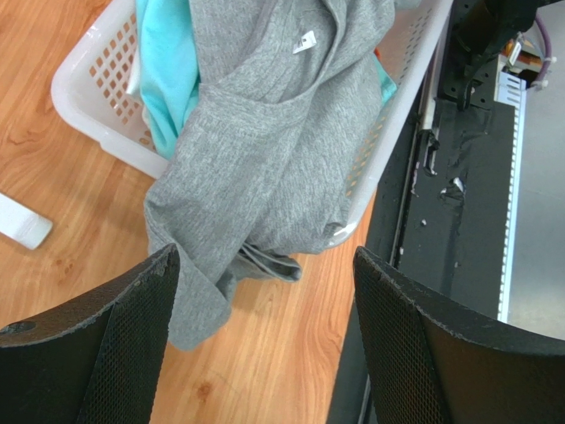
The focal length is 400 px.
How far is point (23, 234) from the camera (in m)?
0.343
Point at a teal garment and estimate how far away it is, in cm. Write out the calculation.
Position in the image: (166, 57)
Endpoints: (140, 72), (198, 70)
Span in the image = sqrt((198 - 140)**2 + (72 - 70)**2) = 58 px
Actual span ~ 4.7 cm
Distance = focal length * actual span / span in the image = 400 * 4.7 / 58 = 32.4 cm
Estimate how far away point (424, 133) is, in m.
0.470
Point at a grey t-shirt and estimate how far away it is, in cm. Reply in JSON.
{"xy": [266, 140], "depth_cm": 25.5}
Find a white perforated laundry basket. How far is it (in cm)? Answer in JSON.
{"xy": [100, 76], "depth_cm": 33.9}
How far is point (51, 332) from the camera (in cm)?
7.1
